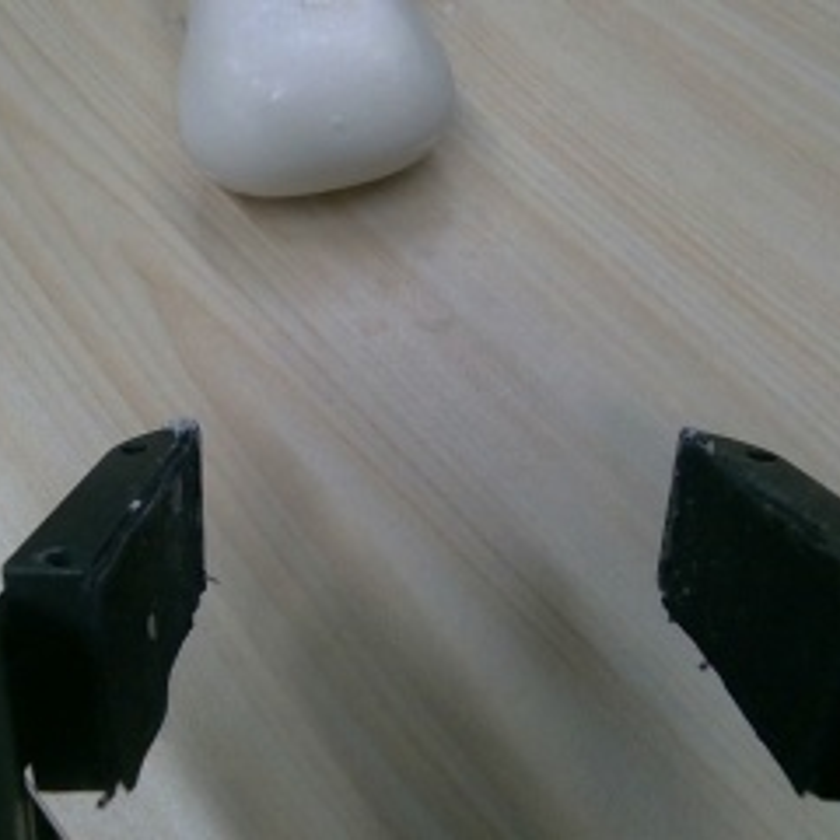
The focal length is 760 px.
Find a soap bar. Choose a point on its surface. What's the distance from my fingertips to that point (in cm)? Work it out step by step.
Where the fingertips would meet: pixel (418, 478), depth ≈ 11.2 cm
Soap bar: pixel (316, 78), depth ≈ 12.8 cm
Forward = object depth - fingertip depth = 12.8 - 11.2 = 1.6 cm
Right of the fingertips ≈ -1.6 cm
Down from the fingertips ≈ -6.6 cm
Straight-line distance = √(forward² + right² + down²) = √(1.6² + (-1.6)² + (-6.6)²) = 7.0 cm
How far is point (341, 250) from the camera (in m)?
0.15
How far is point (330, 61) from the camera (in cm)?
12.9
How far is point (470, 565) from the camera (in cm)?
12.9
